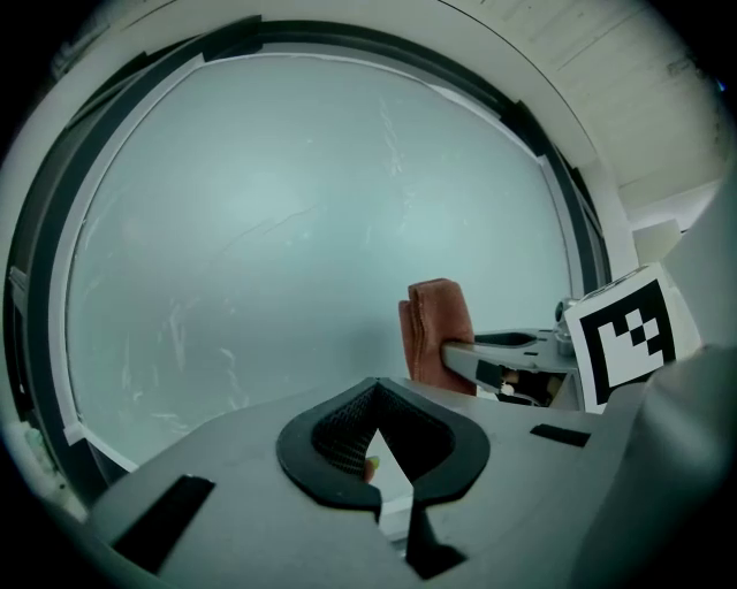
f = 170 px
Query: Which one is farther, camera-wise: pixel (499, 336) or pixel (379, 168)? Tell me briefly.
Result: Looks like pixel (379, 168).
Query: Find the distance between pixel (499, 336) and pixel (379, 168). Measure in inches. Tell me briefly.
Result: Roughly 12.6 inches in a straight line.
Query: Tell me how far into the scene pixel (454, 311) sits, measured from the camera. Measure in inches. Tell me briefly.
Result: Close to 6.5 inches.
